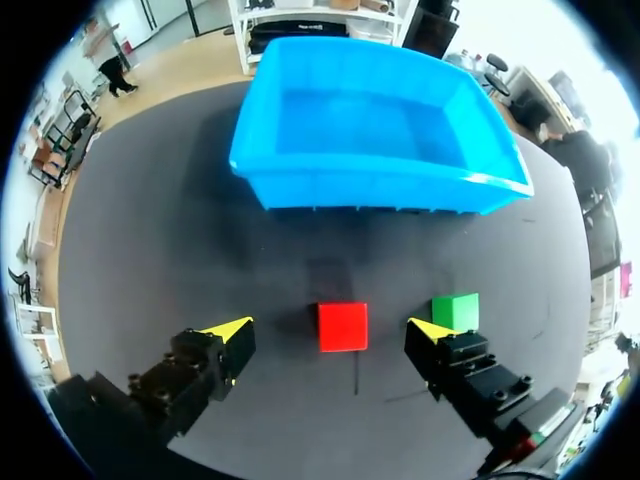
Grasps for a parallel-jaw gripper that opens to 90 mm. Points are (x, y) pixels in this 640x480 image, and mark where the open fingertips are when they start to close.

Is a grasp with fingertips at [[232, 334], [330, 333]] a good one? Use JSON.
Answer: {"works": false, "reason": "finger_hits_object"}

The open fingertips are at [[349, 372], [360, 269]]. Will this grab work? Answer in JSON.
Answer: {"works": true}

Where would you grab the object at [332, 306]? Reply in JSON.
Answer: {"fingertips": [[301, 323], [375, 321]]}

